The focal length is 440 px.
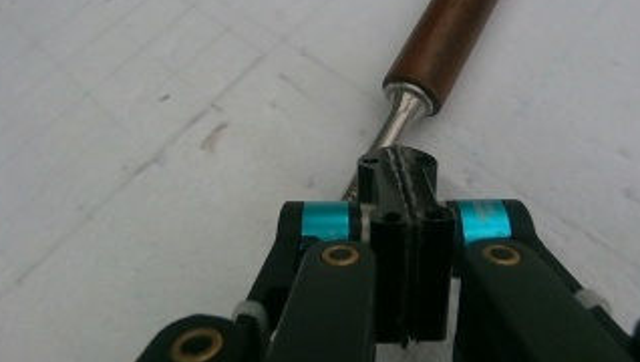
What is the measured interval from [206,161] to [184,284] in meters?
0.035

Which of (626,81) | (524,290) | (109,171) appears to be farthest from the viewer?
(109,171)

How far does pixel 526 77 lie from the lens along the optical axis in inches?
4.74

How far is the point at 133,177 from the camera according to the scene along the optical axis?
0.132 m

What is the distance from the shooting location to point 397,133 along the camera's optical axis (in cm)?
11.1

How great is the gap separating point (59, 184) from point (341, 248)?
10.5 centimetres

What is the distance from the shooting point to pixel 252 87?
138mm

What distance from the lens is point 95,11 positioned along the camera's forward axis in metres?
0.168

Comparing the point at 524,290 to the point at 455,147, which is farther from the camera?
the point at 455,147

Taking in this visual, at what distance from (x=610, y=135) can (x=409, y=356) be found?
0.077 metres

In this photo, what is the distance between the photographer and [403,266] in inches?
2.89

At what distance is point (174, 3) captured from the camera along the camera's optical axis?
162 mm

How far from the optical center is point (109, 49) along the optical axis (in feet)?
0.517

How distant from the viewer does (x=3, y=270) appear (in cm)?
12.7

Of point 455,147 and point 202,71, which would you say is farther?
point 202,71

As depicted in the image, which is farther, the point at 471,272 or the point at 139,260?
the point at 139,260

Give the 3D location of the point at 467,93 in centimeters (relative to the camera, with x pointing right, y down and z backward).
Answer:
(4.2, -2.5, -12.2)

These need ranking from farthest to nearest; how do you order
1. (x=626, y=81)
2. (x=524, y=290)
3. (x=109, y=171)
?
(x=109, y=171)
(x=626, y=81)
(x=524, y=290)

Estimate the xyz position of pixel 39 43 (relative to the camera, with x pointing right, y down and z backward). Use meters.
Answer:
(-0.103, -0.051, -0.166)

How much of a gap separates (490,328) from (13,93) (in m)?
0.170

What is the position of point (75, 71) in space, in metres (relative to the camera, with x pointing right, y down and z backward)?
(-0.085, -0.038, -0.156)

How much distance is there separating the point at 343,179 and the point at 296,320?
65mm

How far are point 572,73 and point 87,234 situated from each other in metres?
0.144
